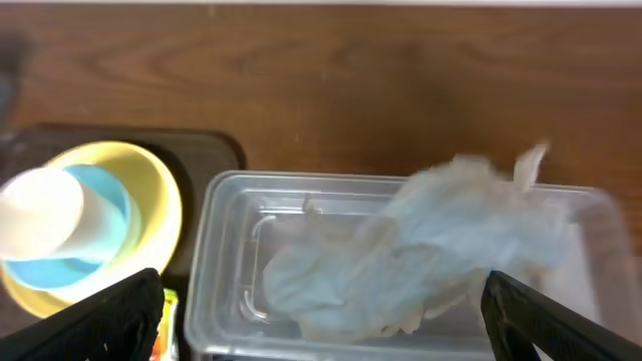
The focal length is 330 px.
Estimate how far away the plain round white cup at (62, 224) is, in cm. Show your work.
Actual size ≈ 7.3 cm
Edges: (62, 256), (63, 170)
Apparent size = sqrt((63 - 62)^2 + (256 - 170)^2) = 86 px
Distance = focal length * actual size / apparent size = 330 * 7.3 / 86 = 28.0 cm
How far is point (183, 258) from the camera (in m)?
0.34
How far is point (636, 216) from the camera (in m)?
0.35
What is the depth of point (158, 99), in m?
0.41
